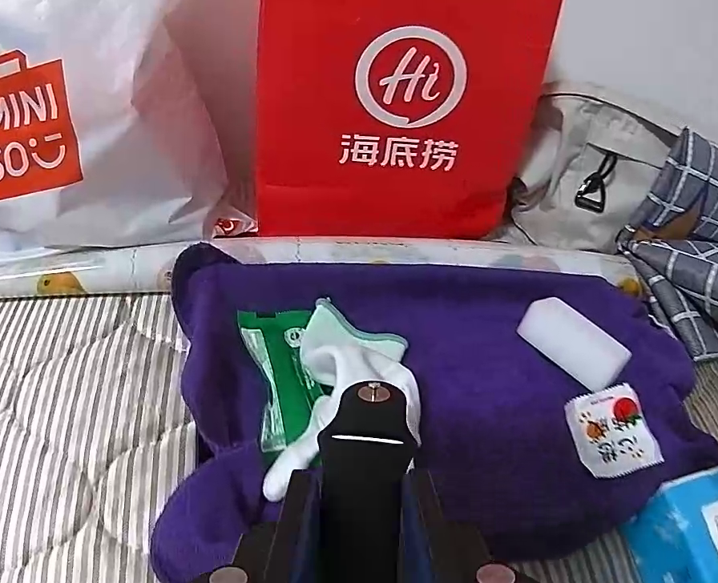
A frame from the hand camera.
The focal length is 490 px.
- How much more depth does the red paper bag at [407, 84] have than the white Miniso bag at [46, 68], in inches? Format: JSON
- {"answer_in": 4.3}
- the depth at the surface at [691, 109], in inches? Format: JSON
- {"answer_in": 20.7}
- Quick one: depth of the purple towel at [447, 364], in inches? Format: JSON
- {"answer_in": 13.3}
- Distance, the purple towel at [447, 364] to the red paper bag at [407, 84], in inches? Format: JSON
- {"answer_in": 8.3}
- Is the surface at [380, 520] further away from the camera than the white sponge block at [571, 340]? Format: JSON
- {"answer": false}
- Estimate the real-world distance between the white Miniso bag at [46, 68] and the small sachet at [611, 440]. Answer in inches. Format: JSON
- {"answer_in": 17.4}
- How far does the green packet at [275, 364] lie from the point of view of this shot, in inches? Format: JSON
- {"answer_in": 12.2}
